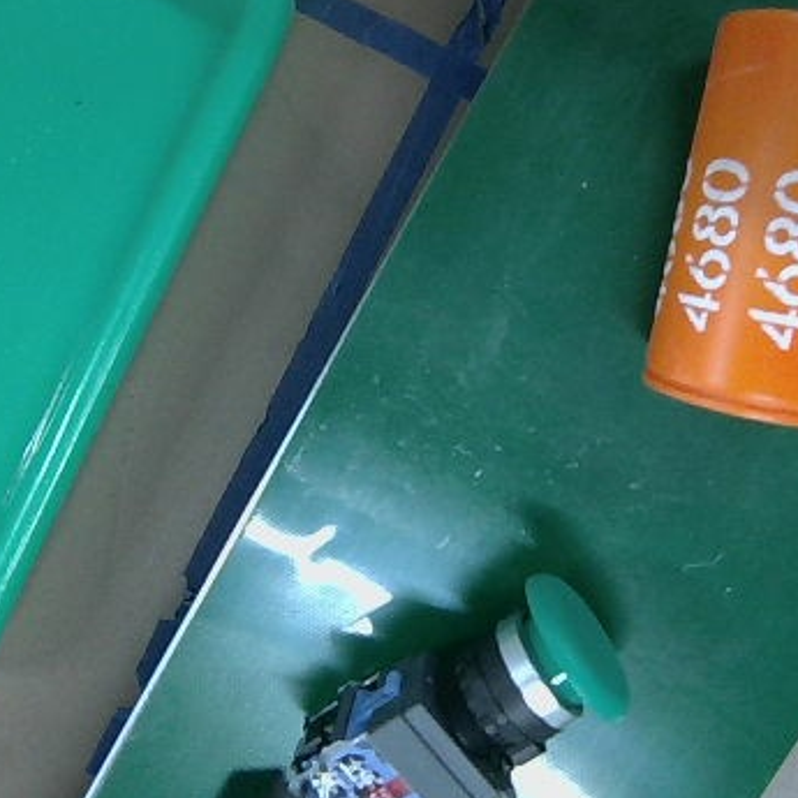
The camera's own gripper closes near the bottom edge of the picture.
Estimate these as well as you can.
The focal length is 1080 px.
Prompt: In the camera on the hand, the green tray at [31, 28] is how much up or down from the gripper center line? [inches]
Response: up: 5.7

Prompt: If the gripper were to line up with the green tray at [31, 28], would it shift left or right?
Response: left

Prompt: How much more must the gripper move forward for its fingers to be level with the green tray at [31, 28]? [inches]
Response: 6.4

